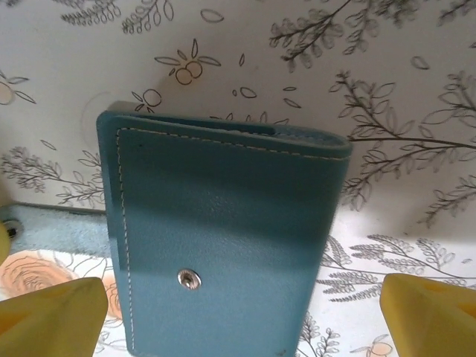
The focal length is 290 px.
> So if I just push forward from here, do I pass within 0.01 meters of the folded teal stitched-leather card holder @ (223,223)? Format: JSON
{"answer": false}
